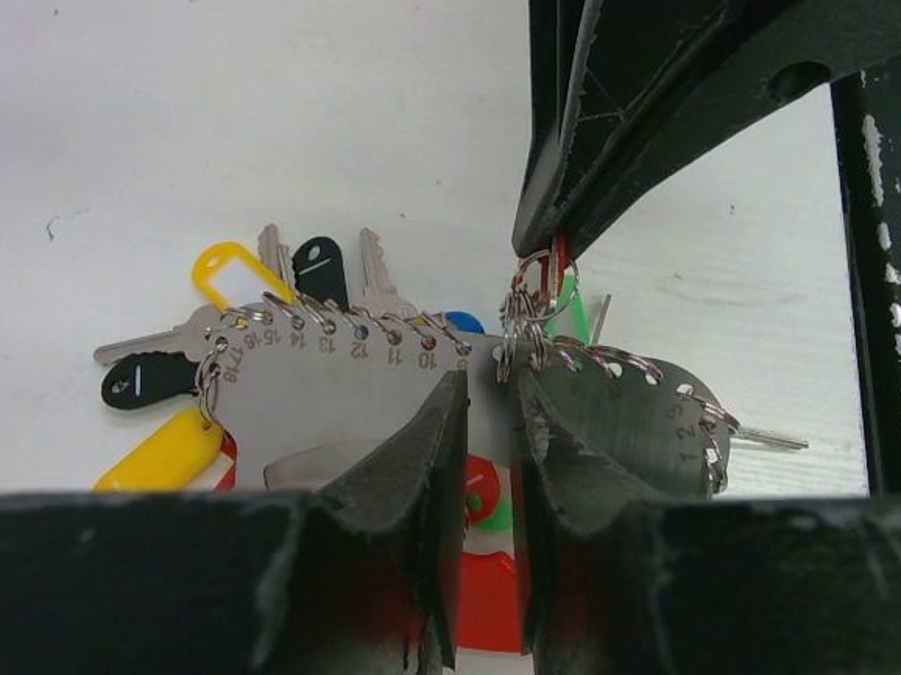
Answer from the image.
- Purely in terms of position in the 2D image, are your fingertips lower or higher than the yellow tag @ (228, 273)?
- The fingertips are lower in the 2D image.
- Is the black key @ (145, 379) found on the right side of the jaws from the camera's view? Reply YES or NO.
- NO
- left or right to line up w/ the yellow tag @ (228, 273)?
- Left.
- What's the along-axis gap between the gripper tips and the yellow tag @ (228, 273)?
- 71 millimetres from the fingertips.
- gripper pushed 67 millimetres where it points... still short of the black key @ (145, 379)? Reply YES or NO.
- NO
